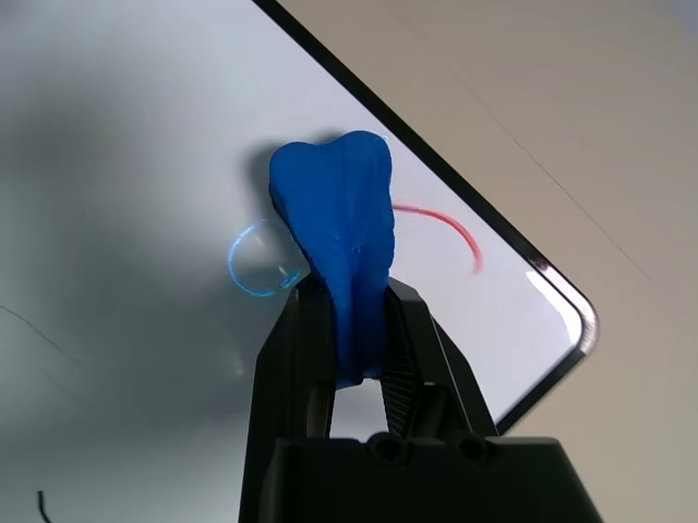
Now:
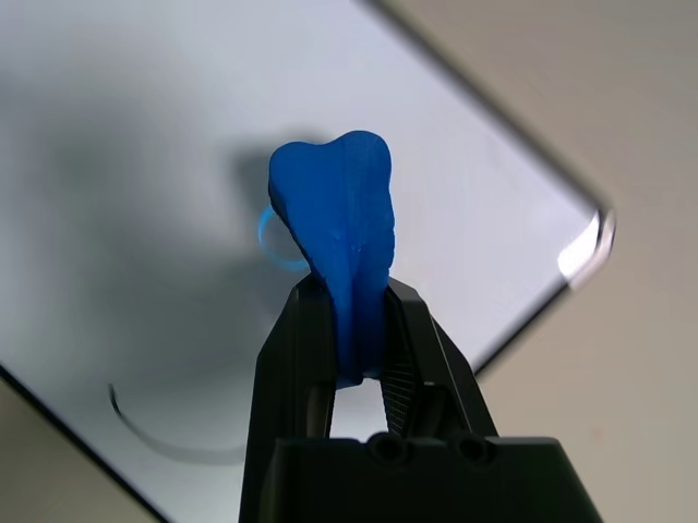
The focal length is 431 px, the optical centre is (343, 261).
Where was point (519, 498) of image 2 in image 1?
on the gripper
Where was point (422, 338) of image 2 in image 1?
on the gripper
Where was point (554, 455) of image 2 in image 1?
on the gripper
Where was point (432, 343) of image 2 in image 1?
on the gripper
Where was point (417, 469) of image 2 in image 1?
on the gripper
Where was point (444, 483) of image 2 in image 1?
on the gripper
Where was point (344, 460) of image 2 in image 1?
on the gripper
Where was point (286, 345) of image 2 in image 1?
on the gripper
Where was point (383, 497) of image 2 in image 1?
on the gripper
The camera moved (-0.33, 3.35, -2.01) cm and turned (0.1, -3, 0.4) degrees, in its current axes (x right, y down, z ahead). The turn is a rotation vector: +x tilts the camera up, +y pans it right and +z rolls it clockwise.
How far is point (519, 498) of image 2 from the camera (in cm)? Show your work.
Match in image 1: it moves with the camera, so can't triangulate
Depth ≈ 6.0 cm
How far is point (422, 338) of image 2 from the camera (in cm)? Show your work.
Match in image 1: it moves with the camera, so can't triangulate
Depth ≈ 9.8 cm
